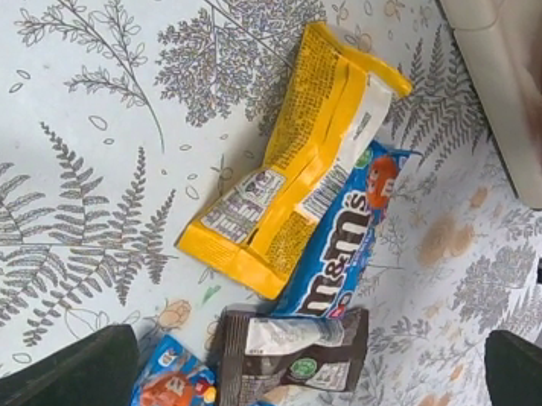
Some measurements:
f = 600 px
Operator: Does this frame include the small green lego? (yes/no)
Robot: No
Operator: The spot at pixel x=207, y=107 is how far from the spot at pixel x=156, y=140 (millimetres)?
Robot: approx 29 mm
Operator: At which pixel can you see a yellow bag, and how far away, in millimetres?
Robot: x=288, y=171, 293 mm
Operator: Where in the image do you see a brown bar, and how far from the camera (in millimetres)?
Robot: x=291, y=355, 353 mm
